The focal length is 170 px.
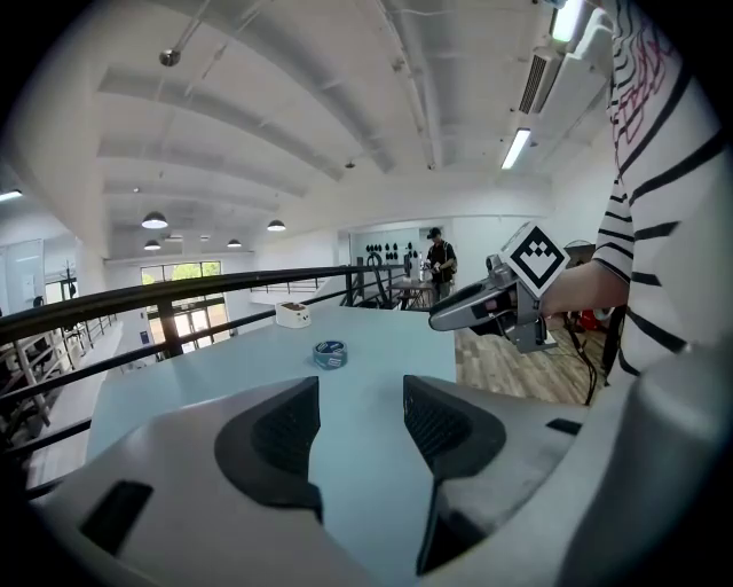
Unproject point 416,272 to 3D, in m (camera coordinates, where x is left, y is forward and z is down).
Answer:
(-1.572, 5.226, -0.648)

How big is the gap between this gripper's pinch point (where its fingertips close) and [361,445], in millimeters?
198

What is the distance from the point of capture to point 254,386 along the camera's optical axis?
0.34m

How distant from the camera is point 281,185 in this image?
14.029 ft

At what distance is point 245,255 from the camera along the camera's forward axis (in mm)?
6378

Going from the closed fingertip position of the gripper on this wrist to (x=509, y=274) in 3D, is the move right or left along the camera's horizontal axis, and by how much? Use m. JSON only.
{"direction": "right", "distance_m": 0.168}

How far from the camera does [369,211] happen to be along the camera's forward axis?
15.186 feet

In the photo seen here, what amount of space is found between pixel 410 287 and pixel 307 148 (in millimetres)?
3826

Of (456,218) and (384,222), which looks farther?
(384,222)

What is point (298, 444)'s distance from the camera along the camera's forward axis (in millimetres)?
67

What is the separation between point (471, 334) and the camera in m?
2.35

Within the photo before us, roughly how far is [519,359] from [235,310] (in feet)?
27.89

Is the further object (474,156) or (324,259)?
(324,259)

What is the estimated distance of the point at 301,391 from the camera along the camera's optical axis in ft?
0.25

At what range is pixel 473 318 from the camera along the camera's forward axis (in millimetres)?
206

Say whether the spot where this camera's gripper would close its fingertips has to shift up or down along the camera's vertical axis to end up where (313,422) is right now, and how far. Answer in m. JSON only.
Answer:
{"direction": "down", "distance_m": 0.019}

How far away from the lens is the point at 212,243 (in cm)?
477.9

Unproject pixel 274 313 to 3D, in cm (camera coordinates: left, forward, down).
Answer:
(49.8, 87.9, 11.2)

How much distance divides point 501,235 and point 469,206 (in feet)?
3.49

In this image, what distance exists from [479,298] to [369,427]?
25.9 cm

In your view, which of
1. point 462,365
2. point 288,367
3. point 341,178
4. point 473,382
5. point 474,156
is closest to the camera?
point 288,367

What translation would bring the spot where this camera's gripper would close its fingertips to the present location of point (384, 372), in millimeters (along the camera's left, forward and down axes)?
(-37, 290, 139)

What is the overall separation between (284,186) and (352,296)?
475.3 centimetres

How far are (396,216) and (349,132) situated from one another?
237.0 cm

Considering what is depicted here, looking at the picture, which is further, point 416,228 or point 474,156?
point 416,228

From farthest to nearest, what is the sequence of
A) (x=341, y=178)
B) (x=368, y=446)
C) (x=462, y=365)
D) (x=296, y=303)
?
1. (x=341, y=178)
2. (x=462, y=365)
3. (x=296, y=303)
4. (x=368, y=446)

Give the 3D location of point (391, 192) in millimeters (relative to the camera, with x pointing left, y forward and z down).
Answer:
(-694, 4302, -2758)
